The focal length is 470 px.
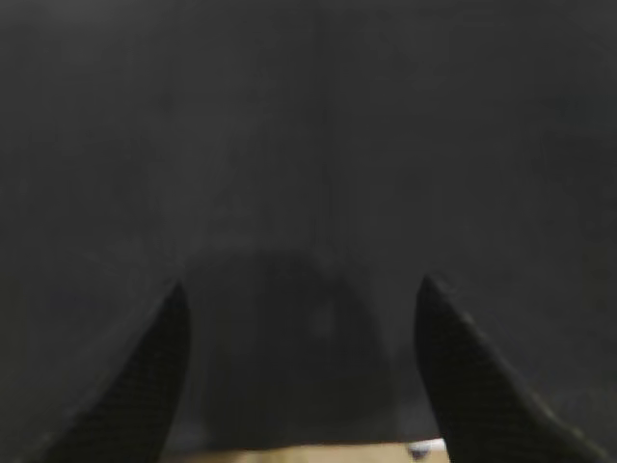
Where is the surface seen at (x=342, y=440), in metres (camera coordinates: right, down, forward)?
(0.016, 0.113, 0.237)

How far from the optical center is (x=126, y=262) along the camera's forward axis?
275mm

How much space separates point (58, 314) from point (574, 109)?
0.35 metres

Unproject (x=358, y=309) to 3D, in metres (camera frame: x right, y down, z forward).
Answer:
(0.027, 0.054, 0.267)

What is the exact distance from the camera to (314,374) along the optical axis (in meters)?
0.25

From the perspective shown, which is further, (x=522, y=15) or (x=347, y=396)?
(x=522, y=15)

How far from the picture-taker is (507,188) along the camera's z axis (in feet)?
0.98

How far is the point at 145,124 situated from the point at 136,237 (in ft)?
0.26

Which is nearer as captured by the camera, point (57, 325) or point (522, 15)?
point (57, 325)

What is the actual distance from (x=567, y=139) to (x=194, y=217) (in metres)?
0.25

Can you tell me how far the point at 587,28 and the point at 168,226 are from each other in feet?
1.09

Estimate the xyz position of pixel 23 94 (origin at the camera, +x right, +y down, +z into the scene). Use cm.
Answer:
(-19.3, -8.1, 32.2)

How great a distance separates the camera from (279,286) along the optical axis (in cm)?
27.1

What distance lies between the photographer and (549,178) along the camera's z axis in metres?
0.30

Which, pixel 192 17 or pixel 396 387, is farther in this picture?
pixel 192 17

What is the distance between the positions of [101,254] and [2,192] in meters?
0.08

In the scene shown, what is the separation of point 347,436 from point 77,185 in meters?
0.21

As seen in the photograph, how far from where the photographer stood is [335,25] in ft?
1.15

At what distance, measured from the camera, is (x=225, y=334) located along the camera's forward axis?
258 mm

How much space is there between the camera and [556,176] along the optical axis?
0.30 metres

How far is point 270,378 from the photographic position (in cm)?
25.0
